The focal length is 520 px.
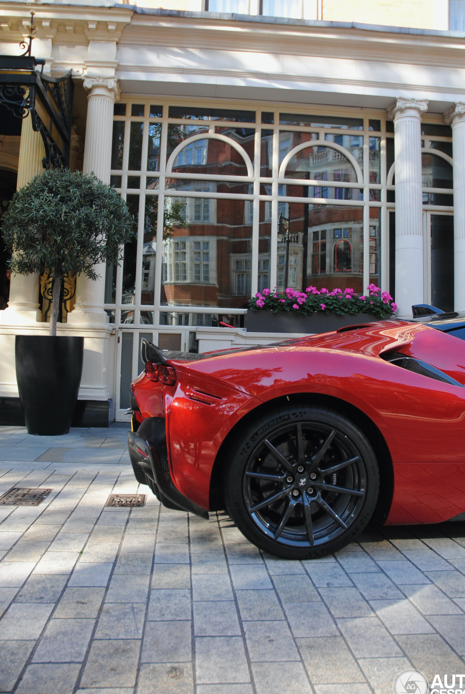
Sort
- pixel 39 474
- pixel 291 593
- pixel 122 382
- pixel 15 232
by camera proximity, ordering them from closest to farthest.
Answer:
1. pixel 291 593
2. pixel 39 474
3. pixel 15 232
4. pixel 122 382

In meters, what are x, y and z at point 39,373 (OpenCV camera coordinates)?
(-2.27, 0.31, 6.08)

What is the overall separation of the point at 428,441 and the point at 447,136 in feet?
25.6

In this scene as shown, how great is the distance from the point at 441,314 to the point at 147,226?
5887mm

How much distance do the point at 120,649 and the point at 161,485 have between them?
828 millimetres

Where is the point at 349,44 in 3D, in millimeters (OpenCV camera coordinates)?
(1790, -4648, 7829)

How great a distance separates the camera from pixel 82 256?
6.23 metres

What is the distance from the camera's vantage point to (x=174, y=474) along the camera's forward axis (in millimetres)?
2557

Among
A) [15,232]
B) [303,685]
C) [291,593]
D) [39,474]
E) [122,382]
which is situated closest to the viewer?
[303,685]

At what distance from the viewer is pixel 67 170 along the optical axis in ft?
21.5

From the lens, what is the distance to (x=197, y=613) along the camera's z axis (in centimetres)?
212

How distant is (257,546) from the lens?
2669 millimetres

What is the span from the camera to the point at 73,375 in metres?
6.28

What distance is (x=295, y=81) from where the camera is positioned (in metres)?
7.91

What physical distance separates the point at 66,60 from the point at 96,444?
5.73 meters

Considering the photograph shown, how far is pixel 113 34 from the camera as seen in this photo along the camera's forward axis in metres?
7.55

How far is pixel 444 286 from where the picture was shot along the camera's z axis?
8696 millimetres

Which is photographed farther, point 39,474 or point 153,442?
point 39,474

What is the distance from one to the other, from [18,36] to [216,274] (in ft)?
14.9

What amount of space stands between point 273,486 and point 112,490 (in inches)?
68.0

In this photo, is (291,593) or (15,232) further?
(15,232)

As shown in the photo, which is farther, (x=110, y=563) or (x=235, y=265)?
(x=235, y=265)

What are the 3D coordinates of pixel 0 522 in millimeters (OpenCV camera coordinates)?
(-1408, 1064, 3157)
